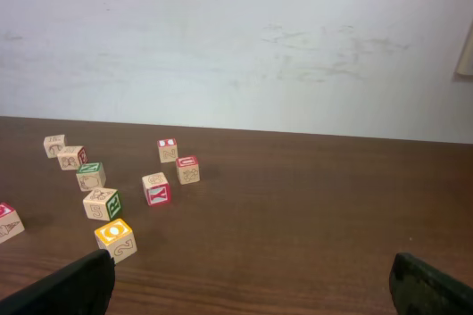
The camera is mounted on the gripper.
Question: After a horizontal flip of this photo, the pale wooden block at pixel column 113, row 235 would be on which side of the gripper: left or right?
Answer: right

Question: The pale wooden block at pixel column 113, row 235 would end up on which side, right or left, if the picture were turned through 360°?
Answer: left

